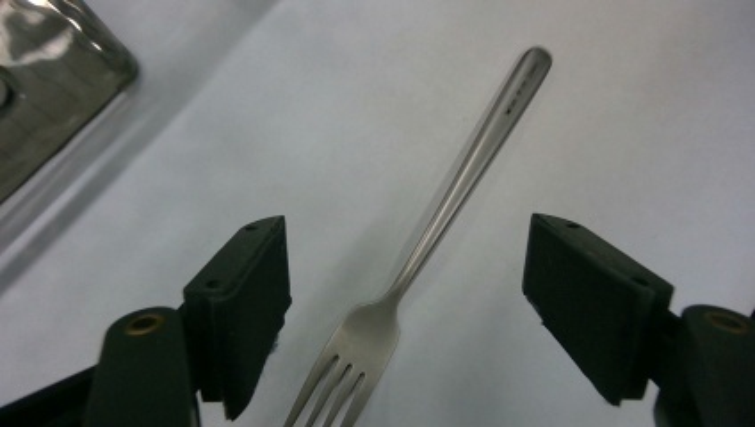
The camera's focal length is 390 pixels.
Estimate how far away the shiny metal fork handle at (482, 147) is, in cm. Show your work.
True size ≈ 13.0 cm
Edge pixels: (389, 300), (543, 50)
Size in pixels = √((543 − 389)² + (300 − 50)²) = 294 px
Distance from the camera = focal length × true size ÷ size in pixels = 390 × 13.0 ÷ 294 = 17.2 cm
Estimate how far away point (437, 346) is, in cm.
15.0
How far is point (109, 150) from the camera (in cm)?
15.5
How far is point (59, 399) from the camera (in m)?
0.059
